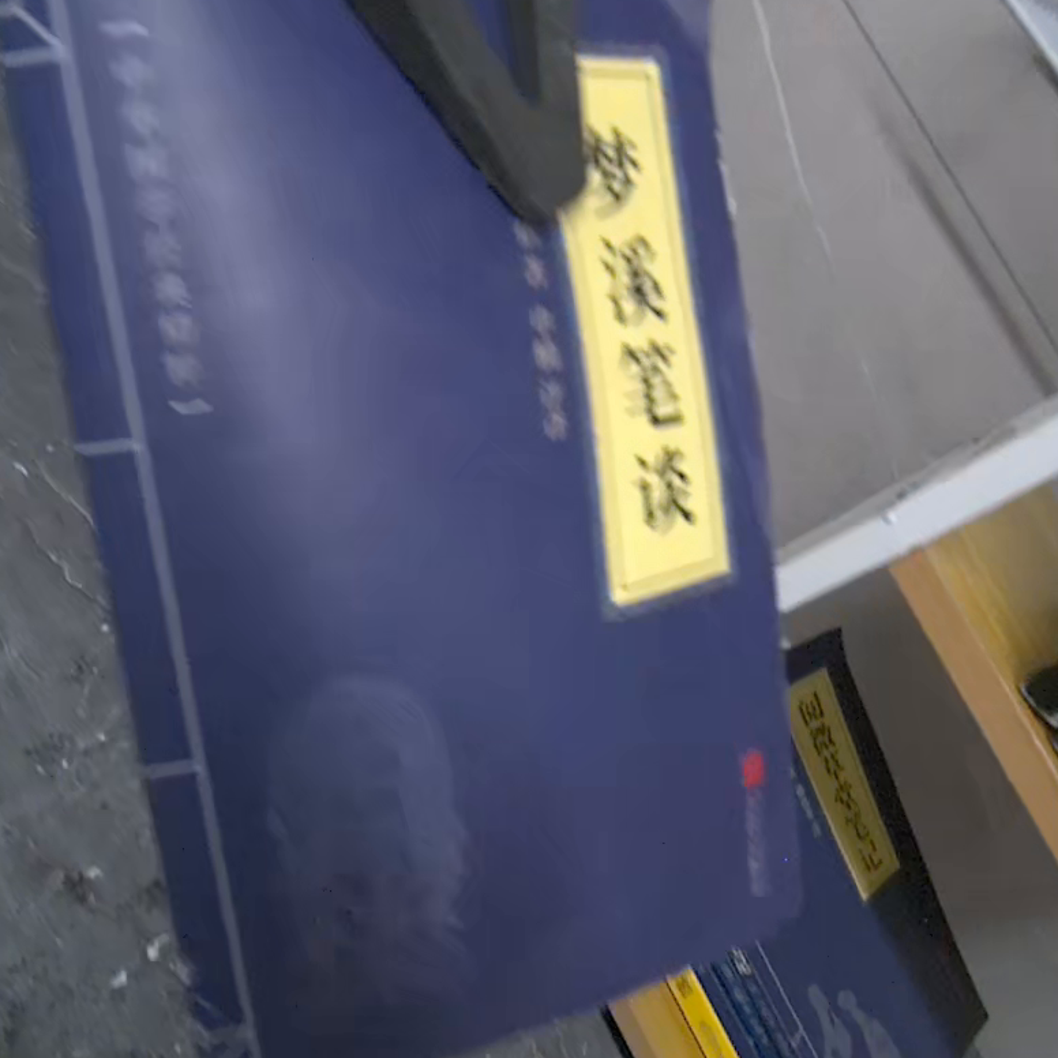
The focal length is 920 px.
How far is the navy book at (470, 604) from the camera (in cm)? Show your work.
True size ≈ 17.0 cm
Opposite edges: (350, 8), (554, 1017)
Size in pixels = √((554 − 350)² + (1017 − 8)²) = 1029 px
Depth = focal length × true size / size in pixels = 920 × 17.0 / 1029 = 15.2 cm
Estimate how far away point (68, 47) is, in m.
0.124
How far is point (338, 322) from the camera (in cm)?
14.4
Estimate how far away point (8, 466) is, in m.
0.317
